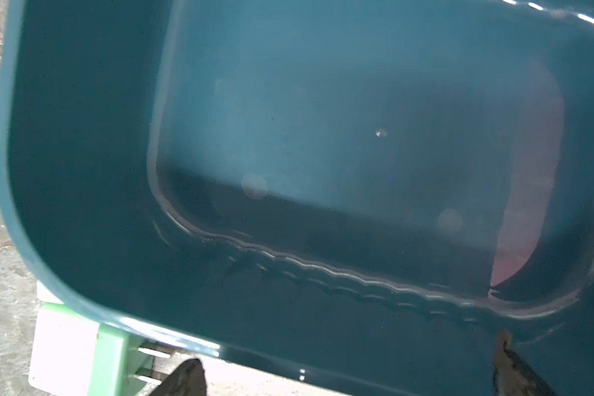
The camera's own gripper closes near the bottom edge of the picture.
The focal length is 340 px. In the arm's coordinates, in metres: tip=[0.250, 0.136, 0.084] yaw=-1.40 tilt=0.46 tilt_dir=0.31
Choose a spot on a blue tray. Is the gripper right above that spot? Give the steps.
Blue tray: at (365, 135)
Going straight down, the gripper lands at: (350, 374)
Error right in the image ≈ 0.003 m
Error up in the image ≈ 0.080 m
Image right, in the arm's axes = (cos(yaw), sin(yaw)) = (cos(-1.40), sin(-1.40)) = (0.170, -0.985)
Image up, in the arm's axes = (-sin(yaw), cos(yaw)) = (0.985, 0.170)
Move = error right × image right + error up × image up = 0.003 × (0.170, -0.985) + 0.080 × (0.985, 0.170) = (0.079, 0.011) m
Target = tip + move = (0.250, 0.136) + (0.079, 0.011) = (0.329, 0.147) m
Distance to move = √(0.079² + 0.011²) = 0.080 m
Lined up (within 0.02 m)? 0.080 ≥ 0.02, so no
